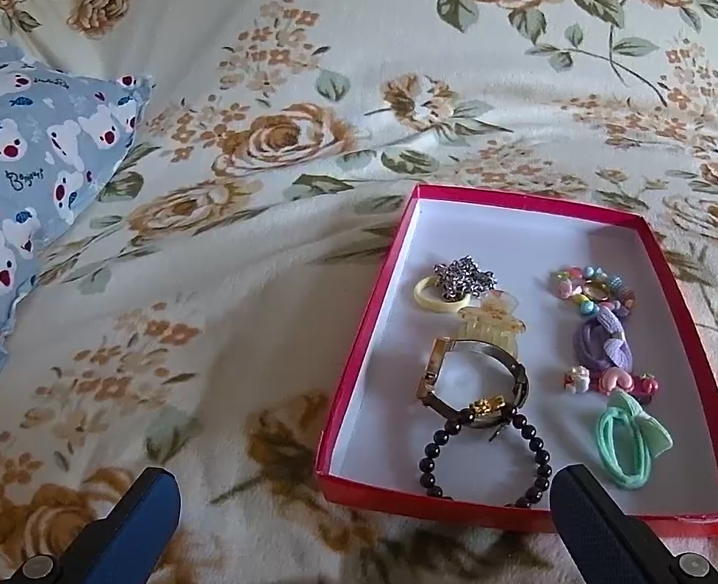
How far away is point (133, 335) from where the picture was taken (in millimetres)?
347

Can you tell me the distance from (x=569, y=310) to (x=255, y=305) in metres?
0.235

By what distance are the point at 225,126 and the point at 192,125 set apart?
0.172 feet

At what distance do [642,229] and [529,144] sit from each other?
0.236 m

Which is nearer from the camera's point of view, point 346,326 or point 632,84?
point 346,326

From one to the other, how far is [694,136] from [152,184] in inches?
31.23

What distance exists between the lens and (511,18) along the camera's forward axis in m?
0.525

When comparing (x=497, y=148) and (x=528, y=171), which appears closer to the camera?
(x=528, y=171)

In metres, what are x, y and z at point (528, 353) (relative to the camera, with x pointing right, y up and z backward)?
(0.105, -0.037, -0.266)

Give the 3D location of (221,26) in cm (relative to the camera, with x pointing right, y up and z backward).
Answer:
(-19.6, 38.6, -55.3)

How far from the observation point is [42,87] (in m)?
0.458

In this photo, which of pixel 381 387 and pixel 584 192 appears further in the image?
pixel 584 192

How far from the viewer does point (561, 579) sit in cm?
16.0

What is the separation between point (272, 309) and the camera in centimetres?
33.7

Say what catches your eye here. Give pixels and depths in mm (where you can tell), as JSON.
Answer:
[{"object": "shallow red box", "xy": [578, 438], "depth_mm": 214}, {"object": "black bead bracelet", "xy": [482, 451]}, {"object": "green hair tie", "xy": [629, 439]}]

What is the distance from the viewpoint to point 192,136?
1.909ft

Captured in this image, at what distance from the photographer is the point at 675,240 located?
0.363 meters

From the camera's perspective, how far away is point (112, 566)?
0.066 metres
